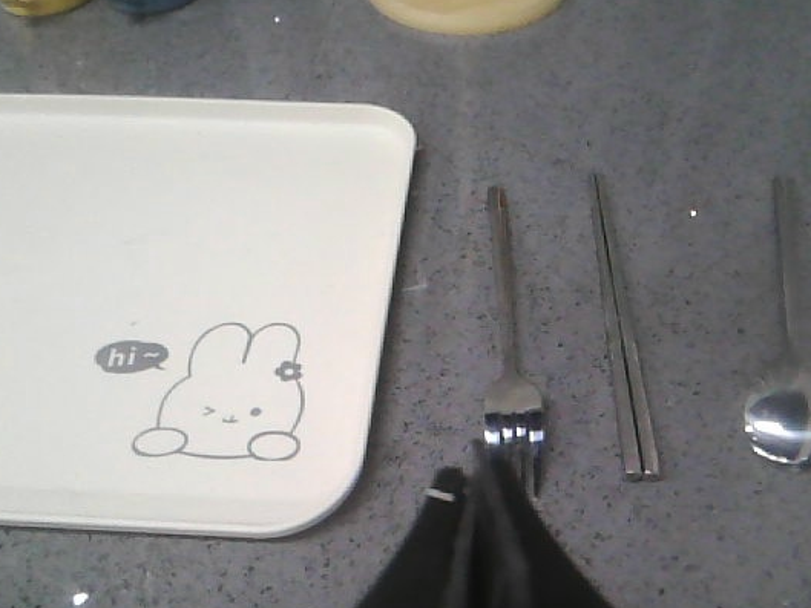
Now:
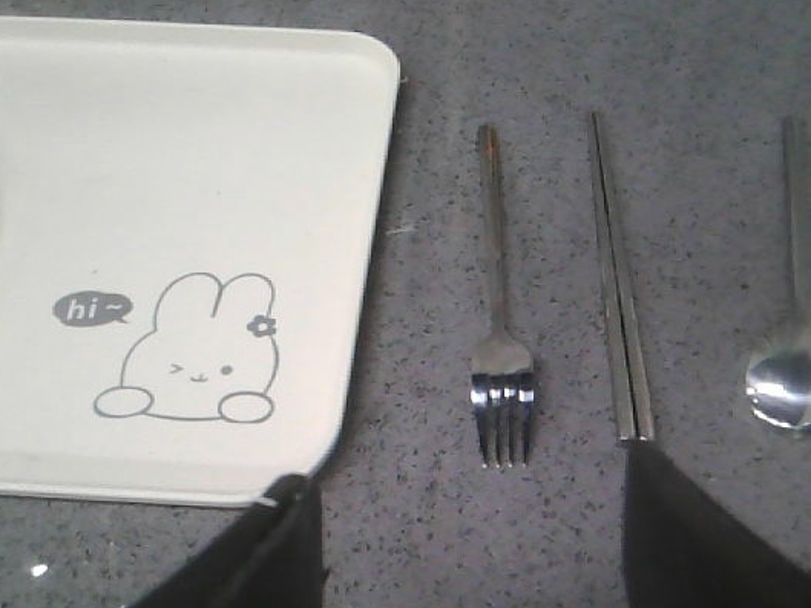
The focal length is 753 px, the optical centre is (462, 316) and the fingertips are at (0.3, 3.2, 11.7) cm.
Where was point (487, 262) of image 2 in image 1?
[499, 311]
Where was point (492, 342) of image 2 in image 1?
[504, 384]
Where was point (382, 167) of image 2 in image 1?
[399, 226]
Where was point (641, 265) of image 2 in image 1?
[643, 313]
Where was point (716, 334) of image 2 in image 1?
[715, 375]
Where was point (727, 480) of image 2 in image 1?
[729, 511]
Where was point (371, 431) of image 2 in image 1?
[391, 467]
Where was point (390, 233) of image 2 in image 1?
[407, 285]
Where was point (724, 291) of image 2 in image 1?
[721, 336]
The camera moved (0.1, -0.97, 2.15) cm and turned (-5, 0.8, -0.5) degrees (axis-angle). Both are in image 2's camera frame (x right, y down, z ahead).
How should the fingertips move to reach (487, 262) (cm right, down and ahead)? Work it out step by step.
Match in image 1: (499, 311)
Lens distortion: small
Corrected for the turn = (499, 311) rotated by (5, -0.8, 0.5) degrees = (489, 245)
Disparity in y = 245 - 262 = -17 px
Pixels from centre = 245 - 316 = -71 px
Depth = (focal length * move down - pixels from centre * move ahead) / disparity = (753 * (-0.97) - (-71) * 2.15) / (-17) = (-730.41 - (-152.65)) / (-17) = -577.76 / (-17) = 34.0 cm
Right of the camera = (x - centre x) * depth / focal length = (487 - 462) * 34.0 / 753 = 1.1 cm
Down from the camera = (y - centre y) * depth / focal length = (262 - 316) * 34.0 / 753 = -2.4 cm
From the fingertips = (right, down, depth) - fingertips = (1.1, -2.4, 34.0) - (0.3, 3.2, 11.7) = (0.8, -5.6, 22.3) cm
Between the fingers? no
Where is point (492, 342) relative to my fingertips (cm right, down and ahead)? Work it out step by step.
Match in image 1: (504, 384)
Lens distortion: small
Corrected for the turn = (504, 384) rotated by (5, -0.8, 0.5) degrees = (493, 318)
Disparity in y = 318 - 342 = -24 px
Pixels from centre = 318 - 316 = 2 px
Depth = (focal length * move down - pixels from centre * move ahead) / disparity = (753 * (-0.97) - 2 * 2.15) / (-24) = (-730.41 - 4.3) / (-24) = -734.71 / (-24) = 30.6 cm
Right of the camera = (x - centre x) * depth / focal length = (492 - 462) * 30.6 / 753 = 1.2 cm
Down from the camera = (y - centre y) * depth / focal length = (342 - 316) * 30.6 / 753 = 1.1 cm
From the fingertips = (right, down, depth) - fingertips = (1.2, 1.1, 30.6) - (0.3, 3.2, 11.7) = (0.9, -2.1, 18.9) cm
Between the fingers? no
